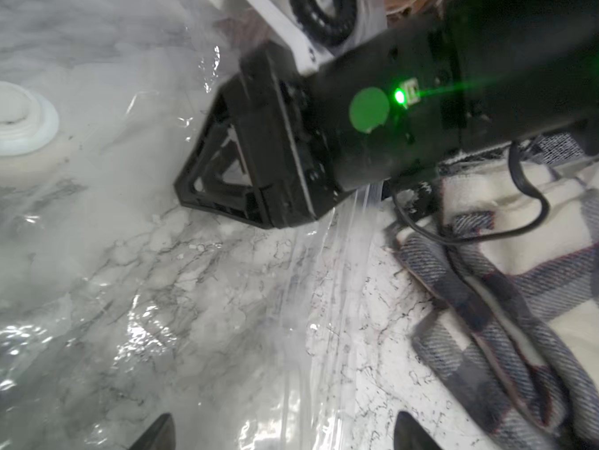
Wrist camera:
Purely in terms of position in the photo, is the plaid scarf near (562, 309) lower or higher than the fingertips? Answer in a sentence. The plaid scarf near (562, 309) is higher in the photo.
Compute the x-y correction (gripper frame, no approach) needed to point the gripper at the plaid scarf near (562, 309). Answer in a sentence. You'd move 21.4 centimetres right and 4.6 centimetres down.
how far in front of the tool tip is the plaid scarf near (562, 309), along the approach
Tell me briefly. About 12.0 centimetres along the axis.
